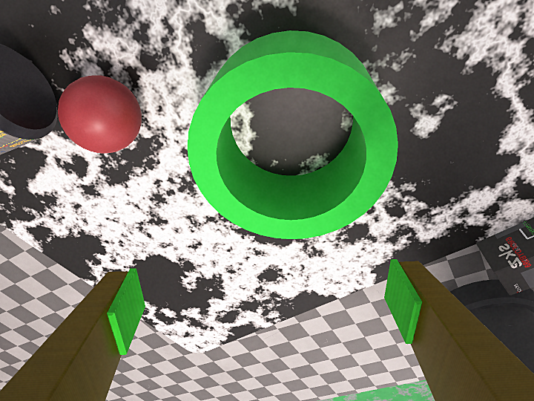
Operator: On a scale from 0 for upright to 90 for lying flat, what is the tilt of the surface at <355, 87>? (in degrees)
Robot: 90 degrees
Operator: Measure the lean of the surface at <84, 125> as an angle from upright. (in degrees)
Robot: 81 degrees
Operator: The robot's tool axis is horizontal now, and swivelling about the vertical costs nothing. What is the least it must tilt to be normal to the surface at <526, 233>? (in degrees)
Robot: 0 degrees
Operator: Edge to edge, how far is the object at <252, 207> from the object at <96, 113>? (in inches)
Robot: 1.3 in
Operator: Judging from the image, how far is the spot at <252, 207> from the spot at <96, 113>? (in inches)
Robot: 3.7 in
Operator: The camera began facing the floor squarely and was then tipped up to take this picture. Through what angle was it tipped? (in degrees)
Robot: 36 degrees
